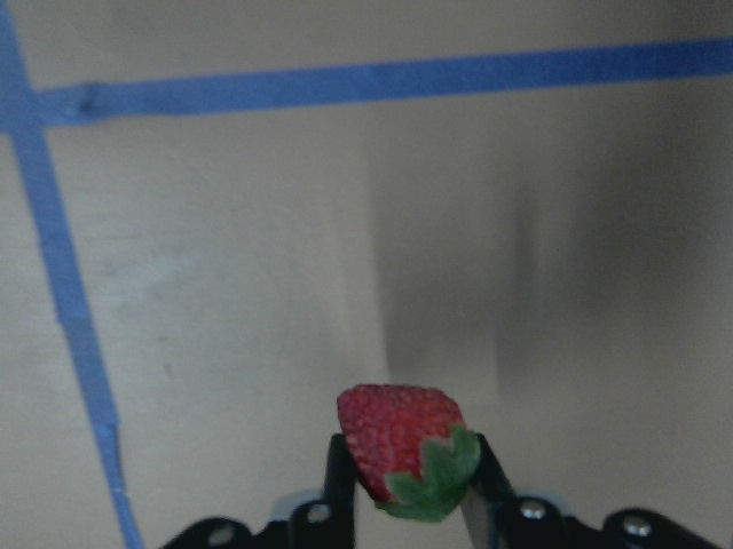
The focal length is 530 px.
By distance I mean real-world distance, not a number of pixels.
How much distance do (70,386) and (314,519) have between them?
0.11m

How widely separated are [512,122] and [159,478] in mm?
169

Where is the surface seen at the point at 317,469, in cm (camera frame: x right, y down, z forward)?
(-1.8, 7.0, 19.1)

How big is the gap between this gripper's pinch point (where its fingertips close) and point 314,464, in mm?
45

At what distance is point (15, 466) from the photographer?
185mm

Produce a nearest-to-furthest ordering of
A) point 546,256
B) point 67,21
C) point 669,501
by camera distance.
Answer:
1. point 67,21
2. point 546,256
3. point 669,501

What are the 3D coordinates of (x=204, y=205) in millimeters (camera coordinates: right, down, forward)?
(-49, -21, 159)

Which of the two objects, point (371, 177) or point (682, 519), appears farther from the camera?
point (682, 519)

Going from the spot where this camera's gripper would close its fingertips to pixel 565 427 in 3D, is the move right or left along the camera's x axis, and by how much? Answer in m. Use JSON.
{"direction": "right", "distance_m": 0.059}

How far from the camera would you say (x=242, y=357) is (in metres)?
0.18

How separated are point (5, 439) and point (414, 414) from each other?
0.15 meters

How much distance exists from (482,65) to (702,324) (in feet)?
0.38

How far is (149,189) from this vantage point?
15.7cm

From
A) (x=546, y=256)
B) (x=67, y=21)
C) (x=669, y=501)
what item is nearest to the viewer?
(x=67, y=21)

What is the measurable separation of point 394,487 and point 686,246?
12.3cm

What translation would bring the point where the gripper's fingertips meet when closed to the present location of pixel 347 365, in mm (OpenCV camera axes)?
(-19, -28, 18)

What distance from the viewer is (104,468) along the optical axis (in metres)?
0.19

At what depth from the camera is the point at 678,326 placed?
0.18 m

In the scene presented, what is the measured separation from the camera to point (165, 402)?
180 millimetres

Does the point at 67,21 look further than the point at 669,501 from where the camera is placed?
No

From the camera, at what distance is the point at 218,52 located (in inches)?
5.76

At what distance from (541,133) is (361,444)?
103 mm

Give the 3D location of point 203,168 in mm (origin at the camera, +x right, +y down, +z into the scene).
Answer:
(-48, -32, 156)

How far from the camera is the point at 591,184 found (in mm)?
163

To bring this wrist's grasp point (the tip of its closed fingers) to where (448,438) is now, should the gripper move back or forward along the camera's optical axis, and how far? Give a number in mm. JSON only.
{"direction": "back", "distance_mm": 35}

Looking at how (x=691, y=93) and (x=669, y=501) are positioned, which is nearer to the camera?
(x=691, y=93)

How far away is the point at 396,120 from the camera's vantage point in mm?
154
